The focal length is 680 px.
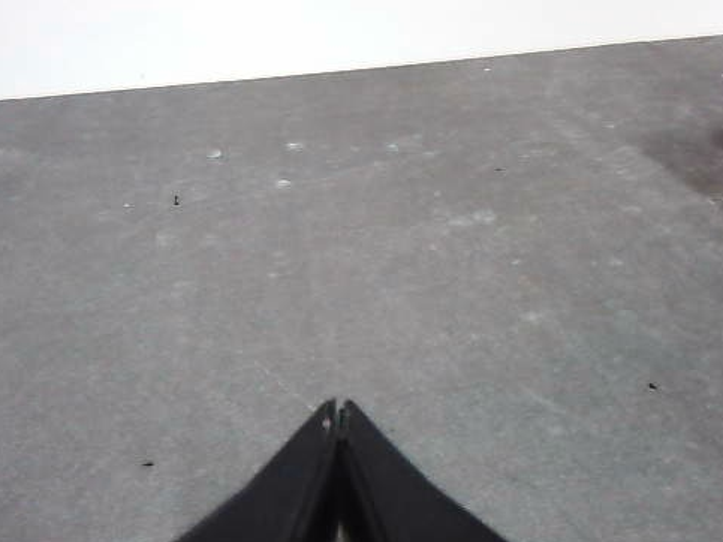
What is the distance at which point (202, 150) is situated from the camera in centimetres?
54.9

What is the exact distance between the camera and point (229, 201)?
0.471 meters

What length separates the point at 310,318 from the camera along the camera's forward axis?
1.156 ft

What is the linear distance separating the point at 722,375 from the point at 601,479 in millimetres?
92

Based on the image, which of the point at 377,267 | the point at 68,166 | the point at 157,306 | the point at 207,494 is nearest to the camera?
the point at 207,494

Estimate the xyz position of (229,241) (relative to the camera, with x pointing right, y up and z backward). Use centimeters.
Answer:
(-8.2, 1.8, -42.1)

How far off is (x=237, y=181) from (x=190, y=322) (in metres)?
0.172

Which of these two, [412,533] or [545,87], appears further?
[545,87]

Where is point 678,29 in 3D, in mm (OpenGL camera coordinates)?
(354, 270, -783)

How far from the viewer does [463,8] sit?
71.7 cm

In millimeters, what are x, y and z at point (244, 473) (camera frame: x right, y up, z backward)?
(-46, -80, -266)

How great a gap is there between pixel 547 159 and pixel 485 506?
330 millimetres

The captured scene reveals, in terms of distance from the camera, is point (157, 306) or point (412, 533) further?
point (157, 306)

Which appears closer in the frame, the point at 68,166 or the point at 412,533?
the point at 412,533

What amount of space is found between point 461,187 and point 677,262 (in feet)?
0.488

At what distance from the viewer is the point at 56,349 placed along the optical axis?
33.5 cm

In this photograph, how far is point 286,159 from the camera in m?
0.530

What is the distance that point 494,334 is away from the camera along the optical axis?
339 millimetres

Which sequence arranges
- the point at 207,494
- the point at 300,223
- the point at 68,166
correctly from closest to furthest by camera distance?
the point at 207,494, the point at 300,223, the point at 68,166

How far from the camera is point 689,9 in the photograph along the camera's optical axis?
2.539ft

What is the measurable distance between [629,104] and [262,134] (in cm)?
32.1

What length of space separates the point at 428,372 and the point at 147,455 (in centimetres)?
12.9

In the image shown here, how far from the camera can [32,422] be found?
0.292 meters
